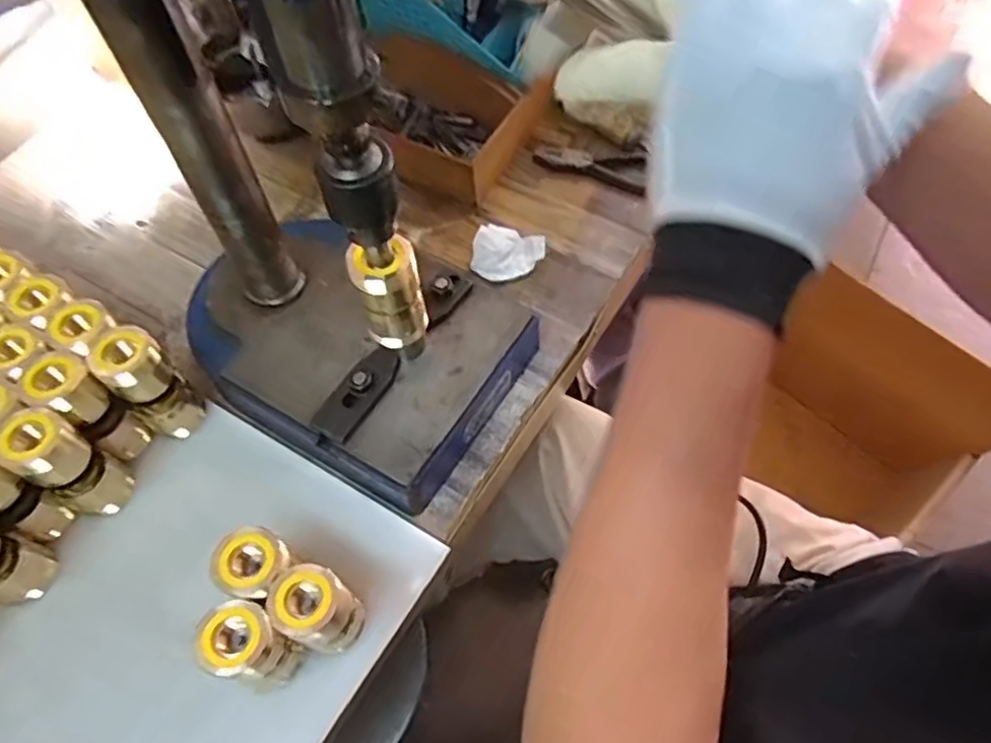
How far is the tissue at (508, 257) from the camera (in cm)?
56.7
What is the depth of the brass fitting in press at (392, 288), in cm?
43.9
